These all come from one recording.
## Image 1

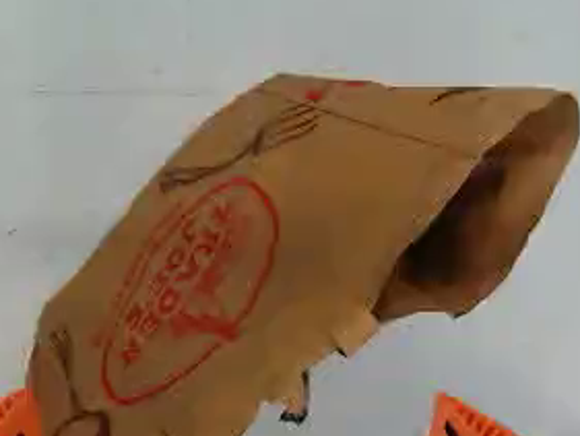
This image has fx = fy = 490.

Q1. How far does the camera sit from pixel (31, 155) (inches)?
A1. 19.1 in

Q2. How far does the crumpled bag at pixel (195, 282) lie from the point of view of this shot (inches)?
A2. 12.8 in

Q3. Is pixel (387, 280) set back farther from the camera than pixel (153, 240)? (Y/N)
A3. N

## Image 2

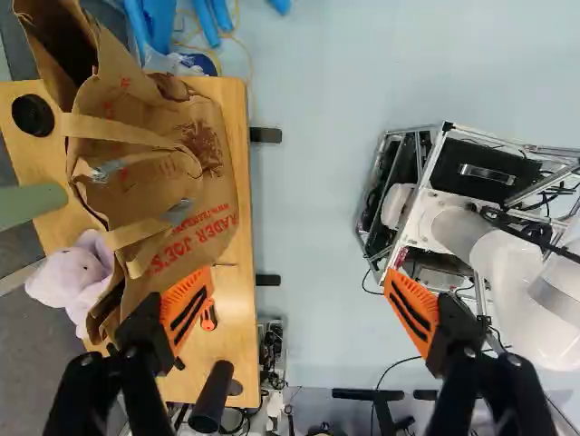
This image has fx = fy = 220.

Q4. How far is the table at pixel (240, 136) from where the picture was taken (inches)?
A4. 18.8 in

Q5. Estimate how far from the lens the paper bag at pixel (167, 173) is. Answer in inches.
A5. 14.5 in

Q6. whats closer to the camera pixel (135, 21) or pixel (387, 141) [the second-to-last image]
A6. pixel (387, 141)

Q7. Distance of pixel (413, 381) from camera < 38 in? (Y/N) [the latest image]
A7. N

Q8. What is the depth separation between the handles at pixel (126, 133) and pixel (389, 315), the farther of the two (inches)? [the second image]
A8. 50.3 in

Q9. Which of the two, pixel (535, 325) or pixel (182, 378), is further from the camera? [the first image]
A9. pixel (535, 325)

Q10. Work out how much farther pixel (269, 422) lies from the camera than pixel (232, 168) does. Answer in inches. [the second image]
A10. 24.4 in

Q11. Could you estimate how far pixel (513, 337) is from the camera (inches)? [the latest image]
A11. 14.5 in

